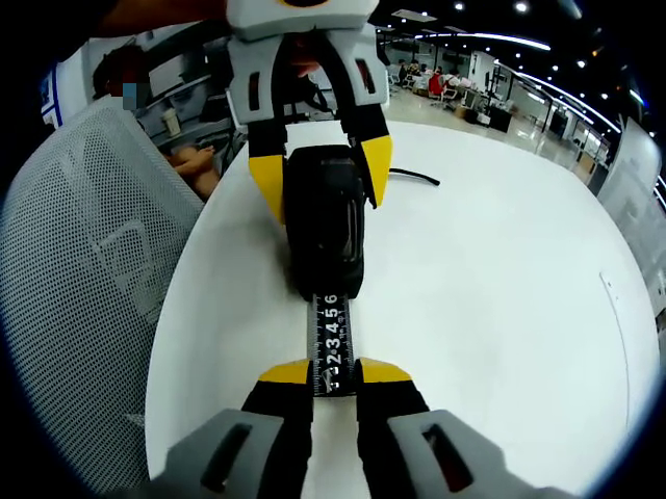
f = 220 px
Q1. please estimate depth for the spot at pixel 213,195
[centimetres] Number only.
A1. 24.2

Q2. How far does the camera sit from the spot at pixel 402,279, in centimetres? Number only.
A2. 16.5

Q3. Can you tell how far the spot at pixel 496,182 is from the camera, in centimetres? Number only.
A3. 27.2

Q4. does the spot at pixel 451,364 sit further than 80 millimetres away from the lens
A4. yes

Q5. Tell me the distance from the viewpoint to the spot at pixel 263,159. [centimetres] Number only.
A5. 11.7

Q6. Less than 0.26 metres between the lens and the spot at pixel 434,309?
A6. yes

